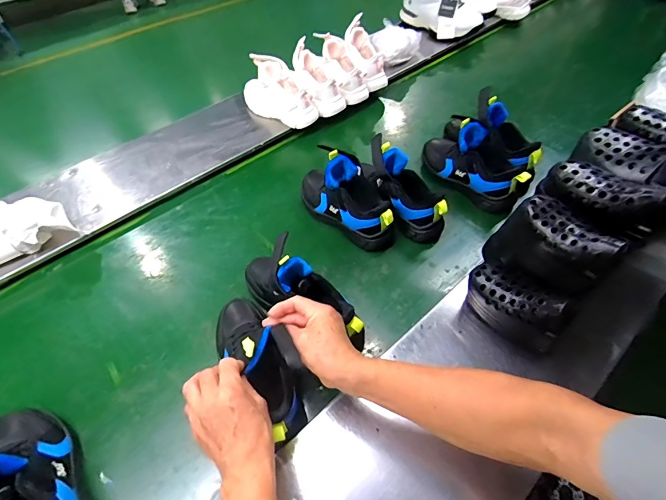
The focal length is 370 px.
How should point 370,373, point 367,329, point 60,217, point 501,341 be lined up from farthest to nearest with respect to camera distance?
point 60,217, point 367,329, point 501,341, point 370,373

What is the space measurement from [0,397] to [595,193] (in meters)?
0.896

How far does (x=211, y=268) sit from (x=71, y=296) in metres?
0.251

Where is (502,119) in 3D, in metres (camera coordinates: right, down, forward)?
(0.371, -0.285, 0.807)

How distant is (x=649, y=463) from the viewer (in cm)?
26.8

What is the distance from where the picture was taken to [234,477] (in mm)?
374

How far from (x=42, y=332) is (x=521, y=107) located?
120.5 cm

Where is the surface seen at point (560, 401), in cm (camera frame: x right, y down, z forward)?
(21.2, 14.1, 34.3)

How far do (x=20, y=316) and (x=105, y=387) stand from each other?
0.235 meters

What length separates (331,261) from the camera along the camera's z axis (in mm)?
698

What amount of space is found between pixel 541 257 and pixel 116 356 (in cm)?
66.5

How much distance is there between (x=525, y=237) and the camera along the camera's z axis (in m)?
0.503

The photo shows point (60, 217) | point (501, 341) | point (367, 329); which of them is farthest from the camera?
point (60, 217)

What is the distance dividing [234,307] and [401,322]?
282 millimetres

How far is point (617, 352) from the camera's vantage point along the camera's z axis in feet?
2.089

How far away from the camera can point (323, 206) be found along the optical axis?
74.9cm

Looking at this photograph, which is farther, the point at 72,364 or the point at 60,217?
the point at 60,217

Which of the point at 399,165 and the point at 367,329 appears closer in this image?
the point at 367,329

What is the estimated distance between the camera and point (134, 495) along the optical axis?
48.6 cm

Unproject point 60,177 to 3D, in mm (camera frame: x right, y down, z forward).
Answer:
(-629, -167, 854)

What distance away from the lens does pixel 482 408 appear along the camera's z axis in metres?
0.367

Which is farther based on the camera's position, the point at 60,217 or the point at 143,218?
the point at 143,218

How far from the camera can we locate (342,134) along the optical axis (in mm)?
1004
